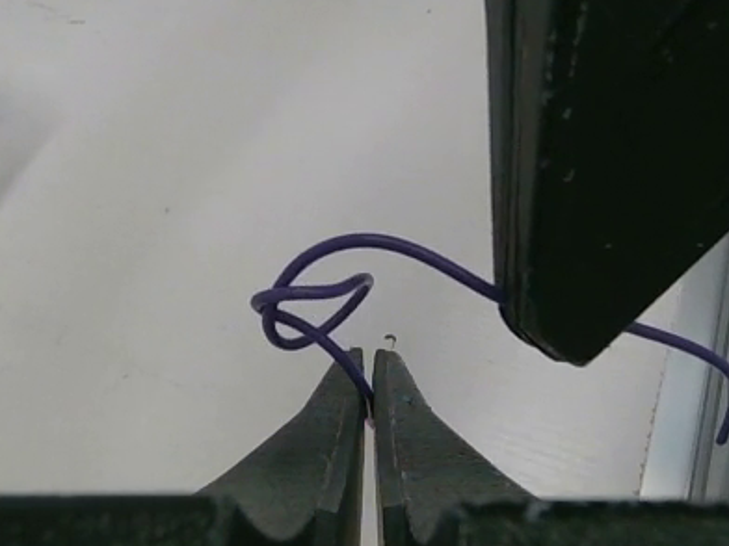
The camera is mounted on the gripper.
**Question:** Guess how far the spot at pixel (38, 255) is from the lens. Give it in centimetres. Reply in plain English.
**Answer:** The spot at pixel (38, 255) sits 37.8 cm from the camera.

**Question:** From this vantage point, how far off is the spot at pixel (240, 348)? Give it in centimetres. Reply in plain English.
**Answer:** The depth of the spot at pixel (240, 348) is 33.2 cm.

**Question:** How far into the scene is the spot at pixel (129, 168), counting from the camera? Give it in centimetres. Reply in plain English.
**Answer:** The camera sees the spot at pixel (129, 168) at a depth of 40.9 cm.

**Question:** Guess how far the spot at pixel (253, 106) is from the lens. Give it in centimetres. Reply in plain English.
**Answer:** Seen from the camera, the spot at pixel (253, 106) lies at a depth of 42.9 cm.

**Question:** Depth estimate for the spot at pixel (123, 23), please. Give it in centimetres. Reply in plain English.
**Answer:** The spot at pixel (123, 23) appears at a camera distance of 49.3 cm.

